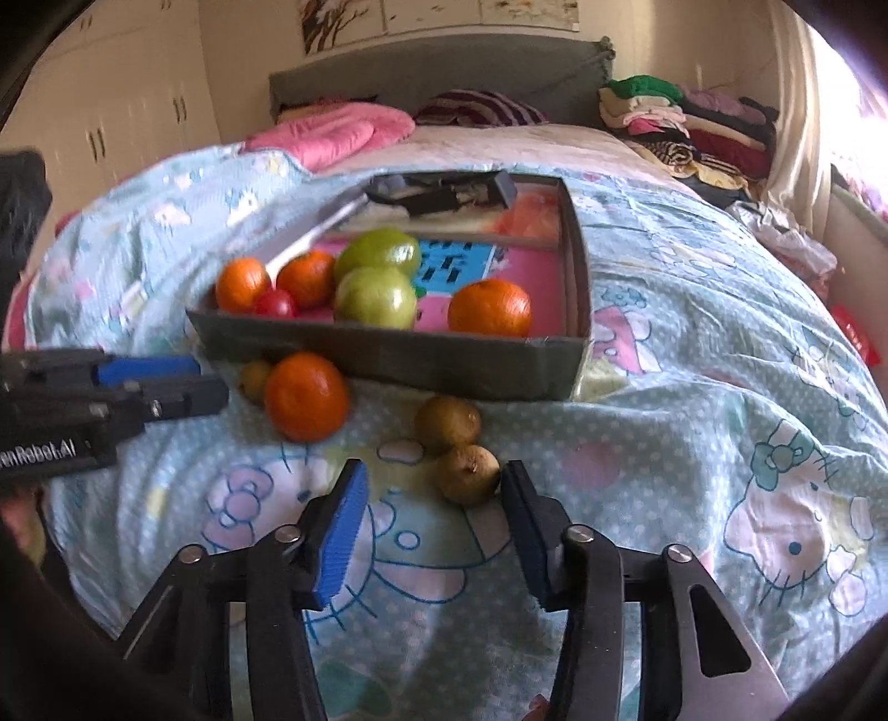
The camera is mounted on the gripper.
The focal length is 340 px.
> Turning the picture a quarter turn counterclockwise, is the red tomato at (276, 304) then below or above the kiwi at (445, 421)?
Below
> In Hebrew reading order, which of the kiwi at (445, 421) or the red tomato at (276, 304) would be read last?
The red tomato
